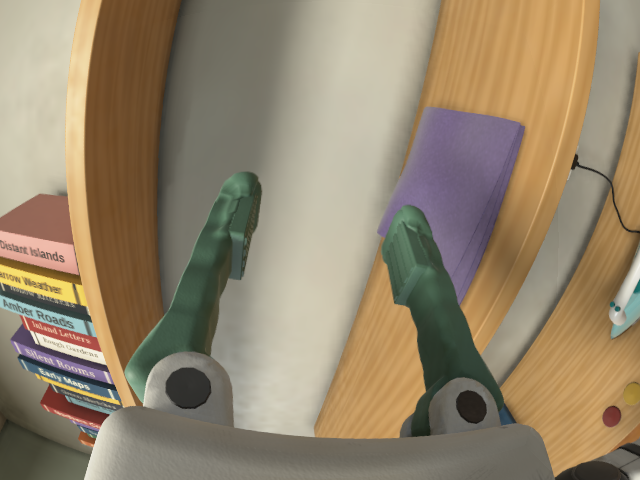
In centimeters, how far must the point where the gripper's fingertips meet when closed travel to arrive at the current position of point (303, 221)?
34.6

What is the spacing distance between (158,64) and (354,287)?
0.482 meters

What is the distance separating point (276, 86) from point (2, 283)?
1.683 feet

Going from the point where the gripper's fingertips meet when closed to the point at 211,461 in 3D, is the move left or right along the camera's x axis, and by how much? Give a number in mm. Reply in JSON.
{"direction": "left", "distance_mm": 17}

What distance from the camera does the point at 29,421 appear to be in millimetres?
714

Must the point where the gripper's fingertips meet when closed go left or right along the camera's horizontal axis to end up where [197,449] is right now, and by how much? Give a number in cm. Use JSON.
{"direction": "left", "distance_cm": 2.0}

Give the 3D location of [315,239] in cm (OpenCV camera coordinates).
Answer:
(-0.7, -0.1, 49.7)

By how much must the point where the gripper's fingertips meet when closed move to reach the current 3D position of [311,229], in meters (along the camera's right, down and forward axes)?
(-0.016, -0.007, 0.353)

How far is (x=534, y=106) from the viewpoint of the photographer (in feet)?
0.645

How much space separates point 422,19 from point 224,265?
46.9 cm

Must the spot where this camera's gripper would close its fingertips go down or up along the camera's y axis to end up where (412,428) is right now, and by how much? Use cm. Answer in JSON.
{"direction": "down", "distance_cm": 6.0}

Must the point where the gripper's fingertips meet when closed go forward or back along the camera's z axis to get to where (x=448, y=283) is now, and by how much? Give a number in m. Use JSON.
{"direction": "back", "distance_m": 0.035}

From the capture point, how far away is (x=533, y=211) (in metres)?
0.201

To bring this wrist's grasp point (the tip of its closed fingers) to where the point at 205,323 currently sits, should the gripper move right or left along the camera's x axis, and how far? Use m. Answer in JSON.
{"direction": "left", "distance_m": 0.030}

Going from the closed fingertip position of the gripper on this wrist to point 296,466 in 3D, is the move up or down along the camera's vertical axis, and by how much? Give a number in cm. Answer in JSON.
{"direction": "down", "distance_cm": 4.2}

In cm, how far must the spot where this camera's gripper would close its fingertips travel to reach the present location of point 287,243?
36.3

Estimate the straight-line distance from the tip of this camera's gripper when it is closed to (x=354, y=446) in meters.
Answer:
0.104

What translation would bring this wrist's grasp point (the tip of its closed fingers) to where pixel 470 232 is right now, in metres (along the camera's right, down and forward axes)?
(0.145, 0.002, 0.137)

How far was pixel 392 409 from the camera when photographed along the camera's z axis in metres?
0.372

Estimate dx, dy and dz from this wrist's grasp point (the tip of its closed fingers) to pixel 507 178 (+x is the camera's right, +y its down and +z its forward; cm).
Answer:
(16.3, -4.5, 9.4)
